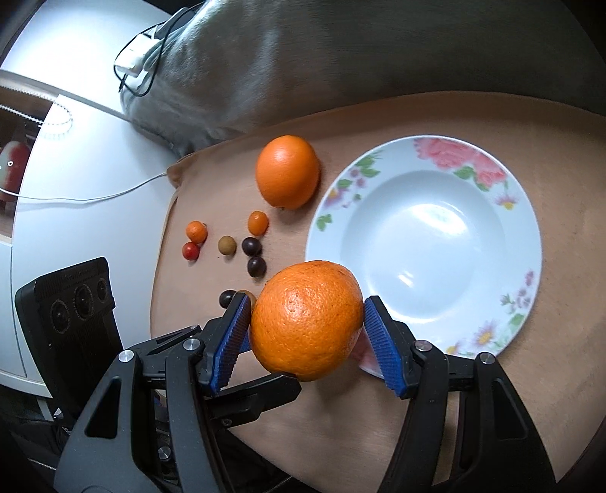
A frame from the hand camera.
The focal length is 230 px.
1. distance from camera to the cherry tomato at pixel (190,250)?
13.9in
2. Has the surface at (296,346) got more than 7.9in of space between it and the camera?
No
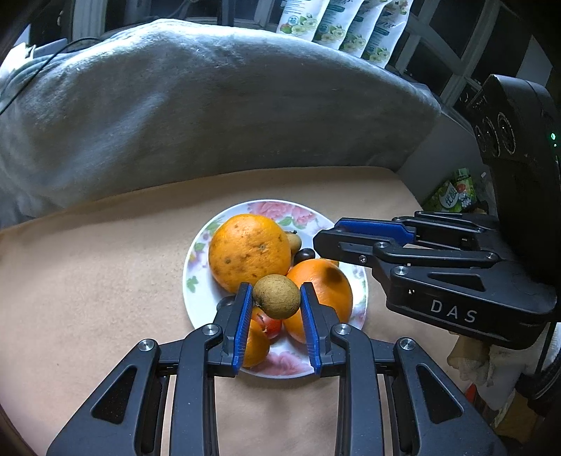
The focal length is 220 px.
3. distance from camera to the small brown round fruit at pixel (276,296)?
4.3in
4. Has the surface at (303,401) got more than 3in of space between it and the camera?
Yes
